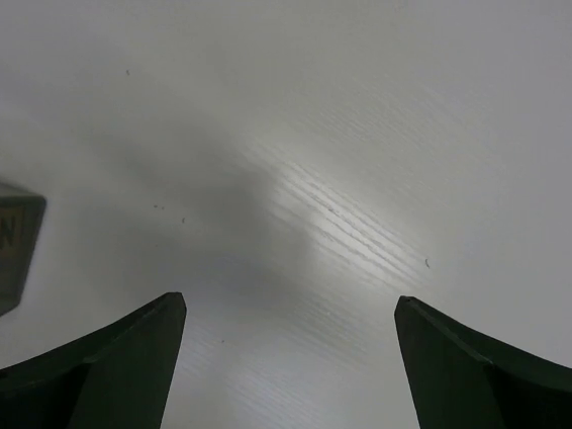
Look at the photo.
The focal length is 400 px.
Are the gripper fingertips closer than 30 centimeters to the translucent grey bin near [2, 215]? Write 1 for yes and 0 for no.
1

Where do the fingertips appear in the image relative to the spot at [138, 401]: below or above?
above

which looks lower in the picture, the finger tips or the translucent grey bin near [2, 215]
the finger tips

